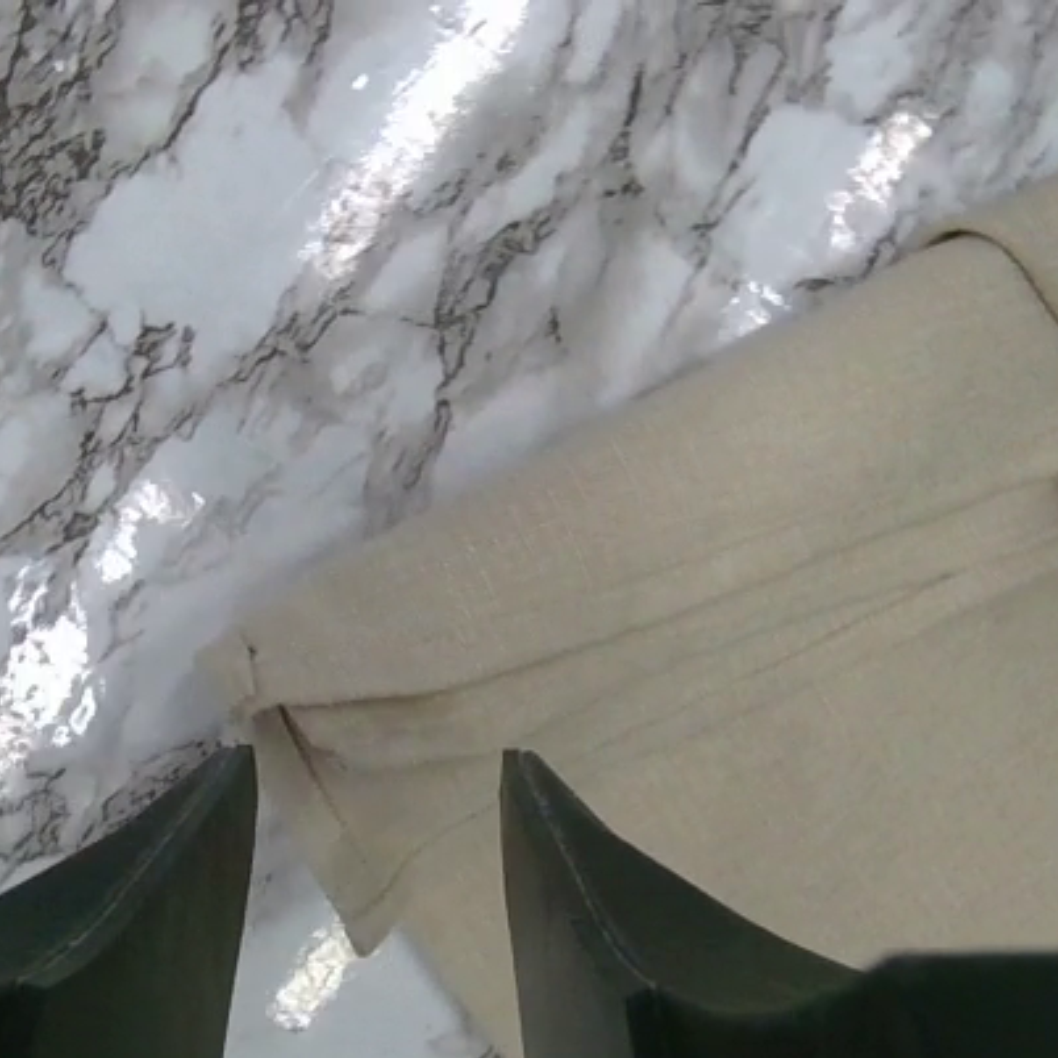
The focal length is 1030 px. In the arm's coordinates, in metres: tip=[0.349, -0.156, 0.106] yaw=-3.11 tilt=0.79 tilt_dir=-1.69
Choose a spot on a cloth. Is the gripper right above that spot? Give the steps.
Cloth: at (872, 619)
Where the gripper would land: (347, 709)
Offset right in the image ≈ 0.127 m
Offset up in the image ≈ 0.015 m
Image right, in the arm's axes = (cos(yaw), sin(yaw)) = (cos(-3.11), sin(-3.11)) = (-1.000, -0.032)
Image up, in the arm's axes = (-sin(yaw), cos(yaw)) = (0.032, -1.000)
Move = offset right × image right + offset up × image up = 0.127 × (-1.000, -0.032) + 0.015 × (0.032, -1.000) = (-0.127, -0.019) m
Target = tip + move = (0.349, -0.156) + (-0.127, -0.019) = (0.222, -0.175) m
Distance to move = √((-0.127)² + (-0.019)²) = 0.128 m
Lined up (within 0.02 m)? 0.128 ≥ 0.02, so no
